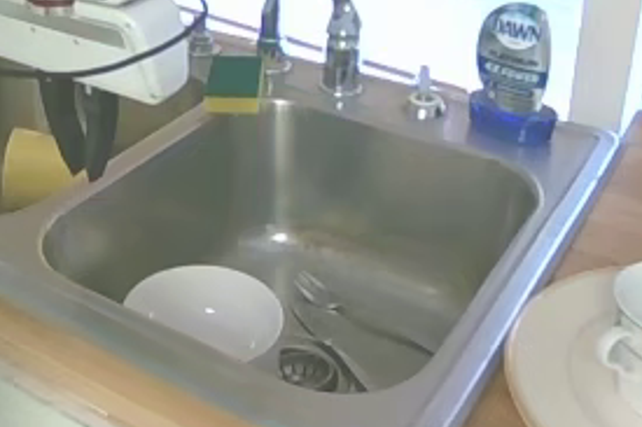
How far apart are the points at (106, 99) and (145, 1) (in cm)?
10.0
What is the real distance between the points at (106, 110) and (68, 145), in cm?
6.6
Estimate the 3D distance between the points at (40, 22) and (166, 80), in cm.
11.8
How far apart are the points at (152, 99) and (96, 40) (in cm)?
6.0
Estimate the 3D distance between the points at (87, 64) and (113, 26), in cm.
4.5
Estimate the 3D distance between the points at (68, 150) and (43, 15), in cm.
12.6
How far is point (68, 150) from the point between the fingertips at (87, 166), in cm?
2.1
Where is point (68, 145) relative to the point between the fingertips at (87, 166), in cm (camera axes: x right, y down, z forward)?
-1.5, -1.8, -0.5
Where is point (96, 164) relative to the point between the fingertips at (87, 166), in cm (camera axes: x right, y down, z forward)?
1.2, -0.4, -2.7
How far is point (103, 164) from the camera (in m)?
0.741
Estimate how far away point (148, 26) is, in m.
0.633
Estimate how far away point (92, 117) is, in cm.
71.5
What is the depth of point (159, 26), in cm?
64.1
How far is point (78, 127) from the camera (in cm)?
76.2
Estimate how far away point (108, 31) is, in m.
0.657
